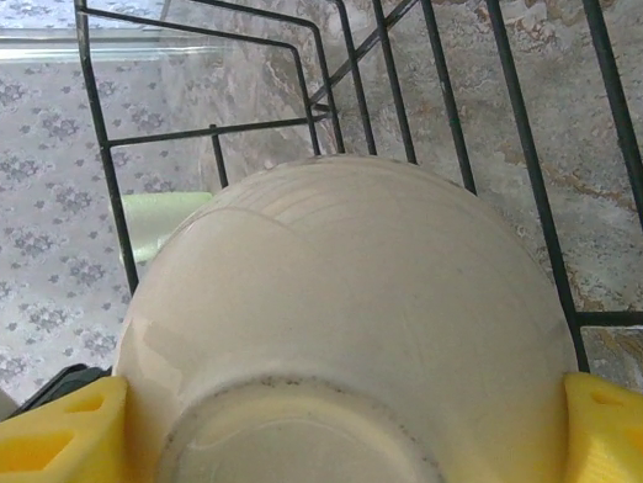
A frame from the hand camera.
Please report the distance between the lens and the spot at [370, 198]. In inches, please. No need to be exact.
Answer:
roughly 3 in
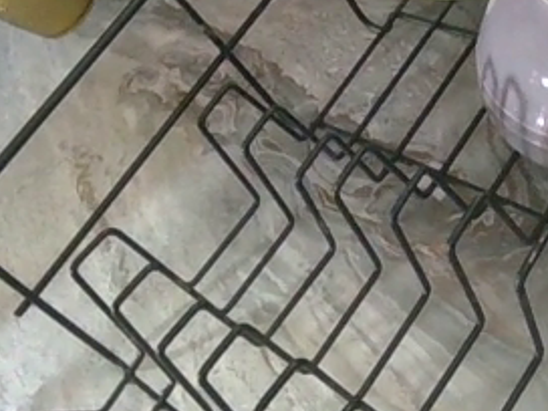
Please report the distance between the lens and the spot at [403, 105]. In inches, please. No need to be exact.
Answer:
roughly 16 in
